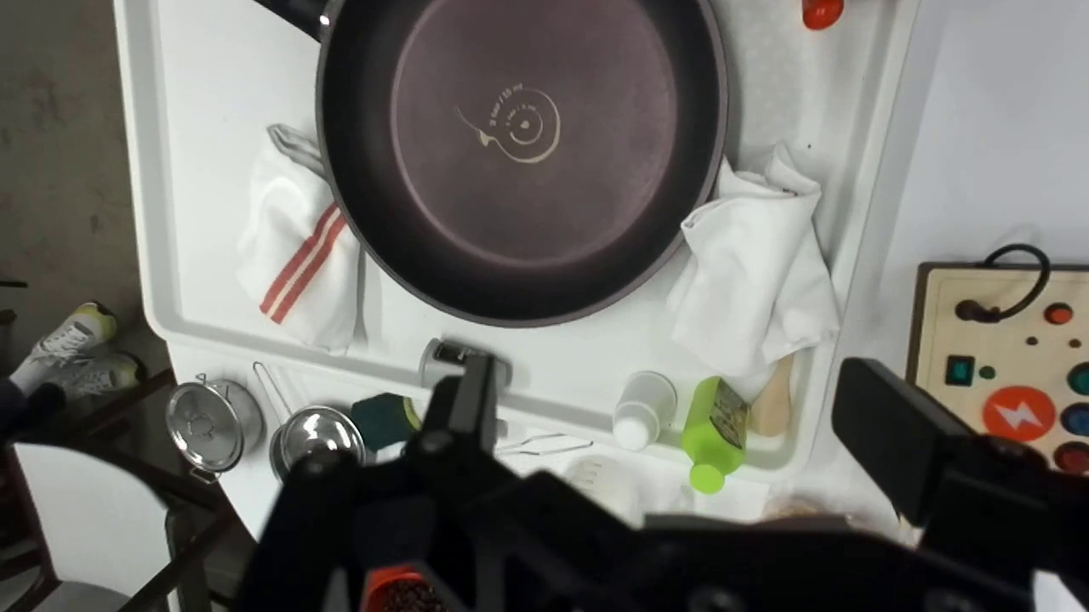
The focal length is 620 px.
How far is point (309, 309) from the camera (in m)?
0.551
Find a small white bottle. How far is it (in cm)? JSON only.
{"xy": [642, 411], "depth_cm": 47.5}
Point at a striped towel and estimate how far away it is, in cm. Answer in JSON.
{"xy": [297, 246], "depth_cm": 54.3}
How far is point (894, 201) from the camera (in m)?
0.428
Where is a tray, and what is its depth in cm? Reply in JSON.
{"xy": [872, 145], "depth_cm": 40.8}
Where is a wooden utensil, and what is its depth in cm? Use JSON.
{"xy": [771, 407], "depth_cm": 49.0}
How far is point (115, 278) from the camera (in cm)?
179.9
